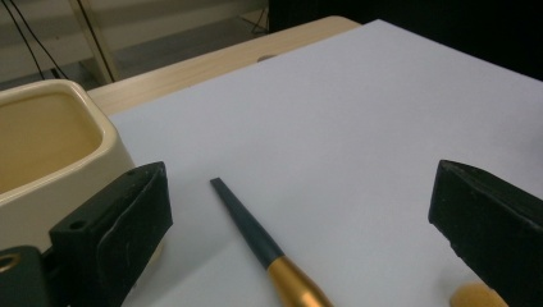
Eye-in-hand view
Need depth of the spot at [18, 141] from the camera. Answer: Estimated at 16.2 cm.
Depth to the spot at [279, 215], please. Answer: Depth: 22.7 cm.
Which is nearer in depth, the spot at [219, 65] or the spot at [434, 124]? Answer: Closer: the spot at [434, 124]
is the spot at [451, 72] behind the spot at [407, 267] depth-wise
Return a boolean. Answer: True
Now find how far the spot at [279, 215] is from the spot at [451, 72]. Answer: They're about 35.6 cm apart.
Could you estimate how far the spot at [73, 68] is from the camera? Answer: It's about 141.2 cm away.
